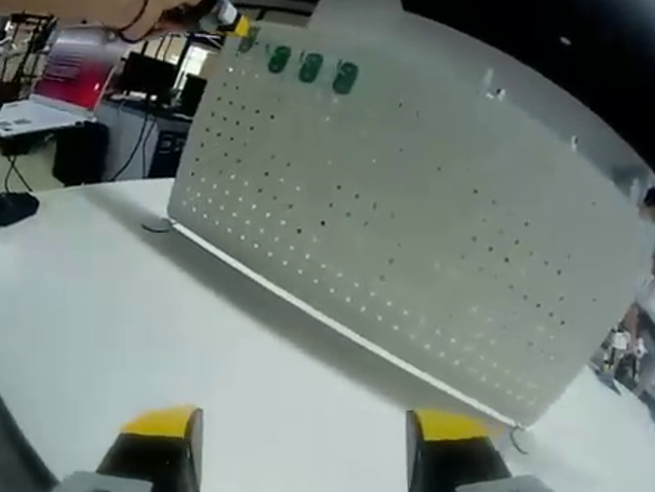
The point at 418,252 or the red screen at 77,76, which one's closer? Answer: The point at 418,252.
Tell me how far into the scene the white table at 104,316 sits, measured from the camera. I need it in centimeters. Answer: About 25.6 cm.
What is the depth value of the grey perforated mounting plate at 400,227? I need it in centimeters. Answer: About 38.2 cm.
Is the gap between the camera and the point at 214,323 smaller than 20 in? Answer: Yes.
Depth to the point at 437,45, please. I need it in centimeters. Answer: About 235.3 cm.
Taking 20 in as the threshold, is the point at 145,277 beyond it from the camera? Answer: No.
